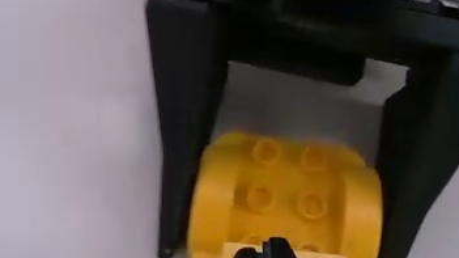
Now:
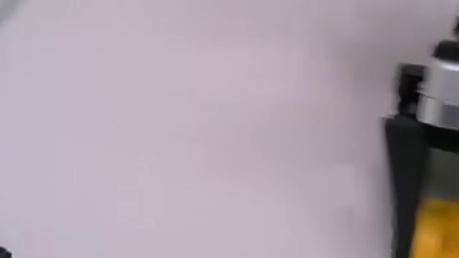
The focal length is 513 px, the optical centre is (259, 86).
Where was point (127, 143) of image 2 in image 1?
out of view
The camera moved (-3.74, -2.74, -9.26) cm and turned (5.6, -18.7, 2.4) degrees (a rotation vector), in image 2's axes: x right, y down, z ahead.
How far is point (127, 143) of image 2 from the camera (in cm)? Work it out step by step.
In image 1: out of view, so can't triangulate
Estimated depth ≈ 34.2 cm
